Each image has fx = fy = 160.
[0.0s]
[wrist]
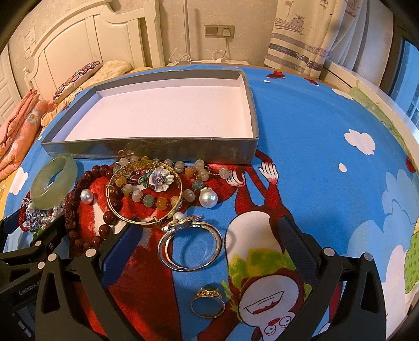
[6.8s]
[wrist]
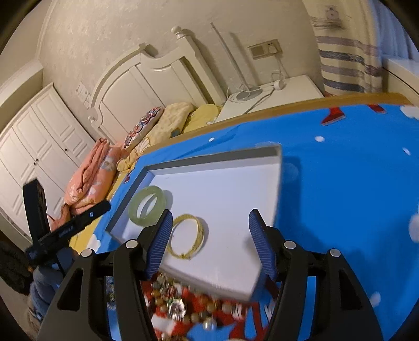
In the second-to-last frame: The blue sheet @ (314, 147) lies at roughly 6.3 inches from the camera.
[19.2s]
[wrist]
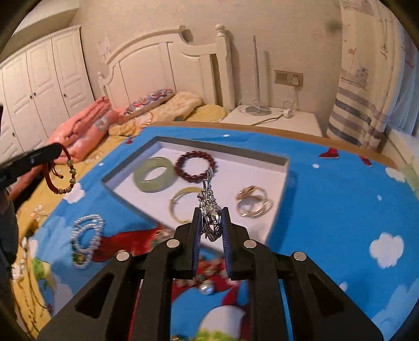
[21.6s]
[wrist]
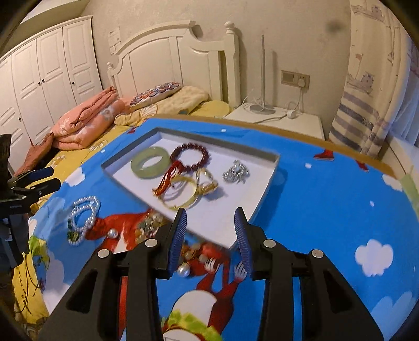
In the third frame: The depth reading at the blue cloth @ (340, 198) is 7.4 inches.
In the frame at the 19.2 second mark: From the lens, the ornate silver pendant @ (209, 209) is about 4.7 inches away.
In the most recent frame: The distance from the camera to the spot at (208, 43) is 31.2 inches.
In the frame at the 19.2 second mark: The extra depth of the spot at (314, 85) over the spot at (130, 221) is 18.9 inches.
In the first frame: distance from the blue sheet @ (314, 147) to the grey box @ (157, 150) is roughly 6.7 inches
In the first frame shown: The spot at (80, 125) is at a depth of 7.9 inches.
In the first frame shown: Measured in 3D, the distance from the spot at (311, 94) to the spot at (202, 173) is 11.4 inches.
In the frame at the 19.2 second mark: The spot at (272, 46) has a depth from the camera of 26.3 inches.
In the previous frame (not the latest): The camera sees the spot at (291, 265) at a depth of 2.5 inches.
